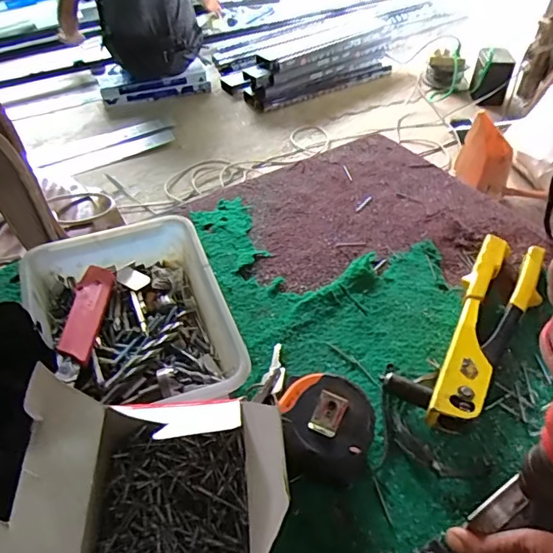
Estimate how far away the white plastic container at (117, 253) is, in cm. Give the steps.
Endpoints: (24, 308), (229, 308)
Real size ≈ 18.7 cm
Size in the image = 229 - 24 = 205 px
Focal length ≈ 510 px
Distance = focal length * real size / size in the image = 510 * 18.7 / 205 = 46.5 cm
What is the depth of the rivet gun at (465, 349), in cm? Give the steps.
Endpoints: (540, 246), (422, 407)
Real size ≈ 18.8 cm
Size in the image = sqrt((540 - 422)^2 + (407 - 246)^2) = 200 px
Distance = focal length * real size / size in the image = 510 * 18.8 / 200 = 47.9 cm
